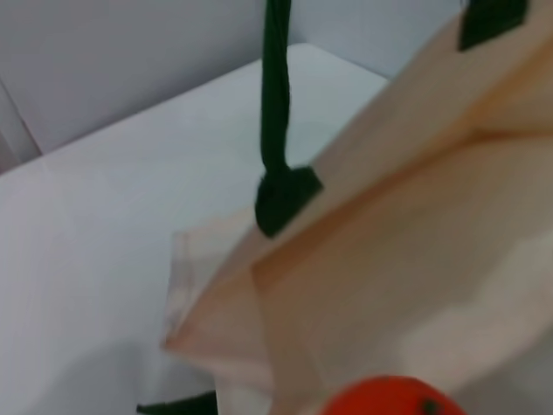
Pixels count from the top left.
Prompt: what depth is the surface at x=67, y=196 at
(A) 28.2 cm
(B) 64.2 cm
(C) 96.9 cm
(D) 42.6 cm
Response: B

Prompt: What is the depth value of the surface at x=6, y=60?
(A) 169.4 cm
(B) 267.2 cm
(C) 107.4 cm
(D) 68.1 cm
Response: D

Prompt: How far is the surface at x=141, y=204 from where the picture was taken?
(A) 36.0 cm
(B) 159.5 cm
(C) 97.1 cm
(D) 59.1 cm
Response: D

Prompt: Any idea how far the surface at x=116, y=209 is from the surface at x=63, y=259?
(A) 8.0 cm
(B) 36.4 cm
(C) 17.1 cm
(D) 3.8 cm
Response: A

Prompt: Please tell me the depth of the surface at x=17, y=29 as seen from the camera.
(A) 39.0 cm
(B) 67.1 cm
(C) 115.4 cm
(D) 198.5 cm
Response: B

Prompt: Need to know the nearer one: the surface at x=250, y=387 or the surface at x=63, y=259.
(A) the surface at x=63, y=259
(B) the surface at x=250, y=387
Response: B

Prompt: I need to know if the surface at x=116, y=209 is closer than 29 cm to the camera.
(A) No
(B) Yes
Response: A

